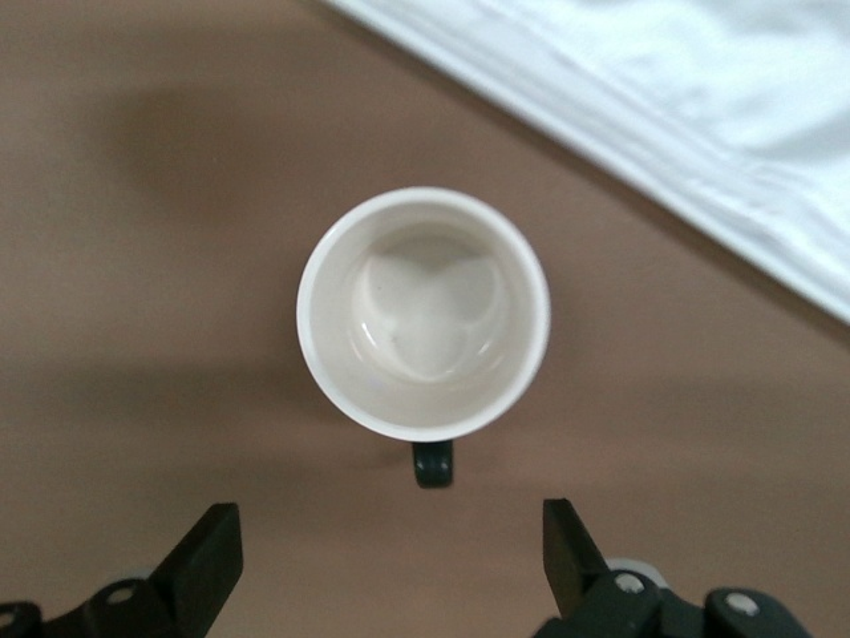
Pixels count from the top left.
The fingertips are 0.119 meters off the table.
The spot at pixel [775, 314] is 0.000 meters above the table.
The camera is 0.280 meters above the table.
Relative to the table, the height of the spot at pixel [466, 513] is 0.000 meters.
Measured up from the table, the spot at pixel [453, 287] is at 0.021 meters.
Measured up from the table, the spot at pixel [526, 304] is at 0.042 meters.
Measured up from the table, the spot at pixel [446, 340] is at 0.020 meters.
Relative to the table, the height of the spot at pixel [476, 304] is 0.021 meters.
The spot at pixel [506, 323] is 0.027 meters above the table.
